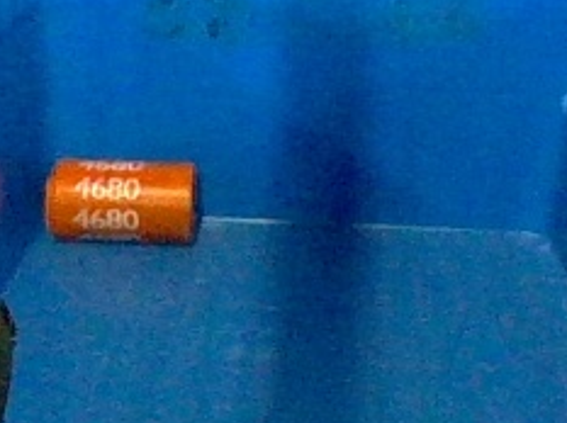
To be horizontally centred in the wrist-camera photo, does the orange cap at [139, 202] need to move right or left?
right
Would the orange cap at [139, 202] be too wide to fit between fingers spread 86mm apart?
no
